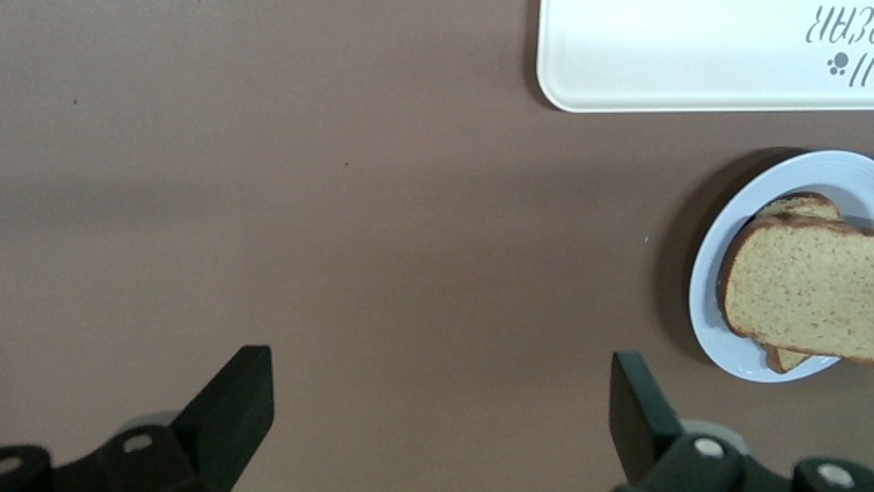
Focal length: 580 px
From the fingertips, the distance to the slice at <811, 285> comes to 40.6 cm.
